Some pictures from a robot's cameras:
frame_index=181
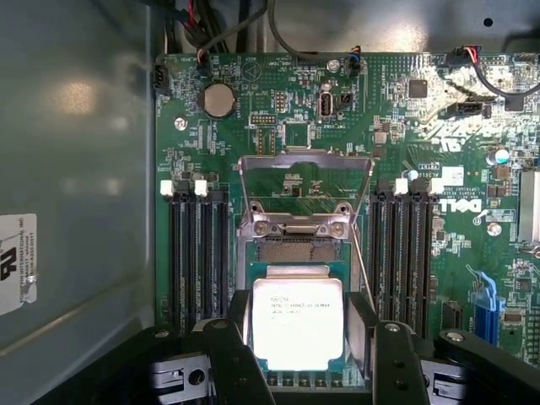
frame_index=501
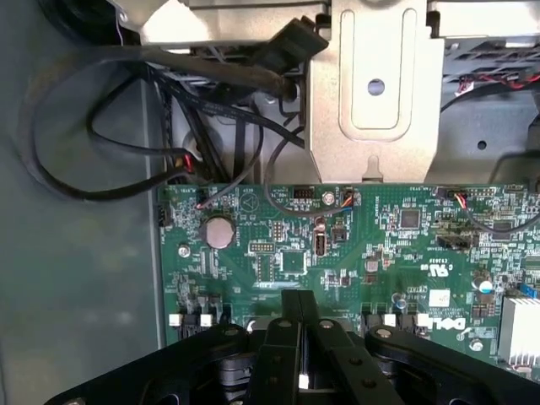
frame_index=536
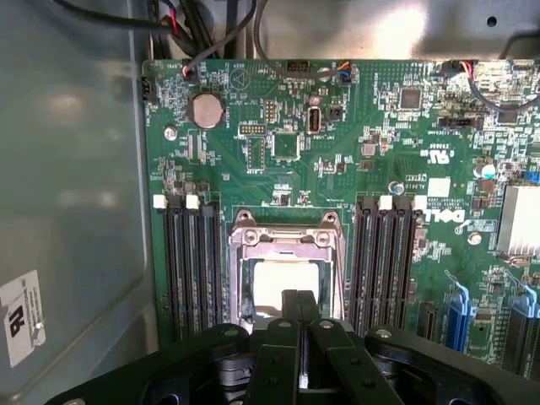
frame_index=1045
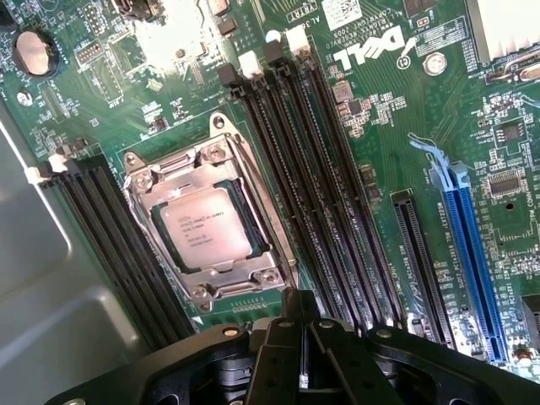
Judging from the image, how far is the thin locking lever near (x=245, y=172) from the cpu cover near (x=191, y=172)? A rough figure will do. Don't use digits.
Three centimetres.
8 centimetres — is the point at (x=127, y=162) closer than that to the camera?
No.
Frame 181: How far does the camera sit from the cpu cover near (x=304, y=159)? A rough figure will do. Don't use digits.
Fifteen centimetres.
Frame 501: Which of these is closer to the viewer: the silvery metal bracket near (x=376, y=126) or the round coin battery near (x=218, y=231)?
The silvery metal bracket.
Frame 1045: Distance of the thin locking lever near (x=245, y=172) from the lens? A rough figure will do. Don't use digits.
Sixteen centimetres.
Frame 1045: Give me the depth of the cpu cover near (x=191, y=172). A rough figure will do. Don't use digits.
Sixteen centimetres.
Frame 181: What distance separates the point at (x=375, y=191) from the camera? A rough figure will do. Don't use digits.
Nineteen centimetres.
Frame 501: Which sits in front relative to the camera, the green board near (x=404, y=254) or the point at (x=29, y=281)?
The point at (x=29, y=281).
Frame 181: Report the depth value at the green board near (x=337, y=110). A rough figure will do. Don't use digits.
Twenty centimetres.
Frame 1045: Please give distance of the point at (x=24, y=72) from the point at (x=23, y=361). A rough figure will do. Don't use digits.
Fifteen centimetres.
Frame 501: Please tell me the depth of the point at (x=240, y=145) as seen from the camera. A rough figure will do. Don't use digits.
Twenty-three centimetres.
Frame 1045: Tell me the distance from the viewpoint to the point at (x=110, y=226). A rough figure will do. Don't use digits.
Nineteen centimetres.
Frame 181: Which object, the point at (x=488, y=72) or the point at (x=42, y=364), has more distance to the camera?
The point at (x=488, y=72).
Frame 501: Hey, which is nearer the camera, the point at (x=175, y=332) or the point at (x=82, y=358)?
The point at (x=82, y=358).
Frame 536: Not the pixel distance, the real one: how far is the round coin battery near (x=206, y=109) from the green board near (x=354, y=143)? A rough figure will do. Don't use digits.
Nine centimetres.
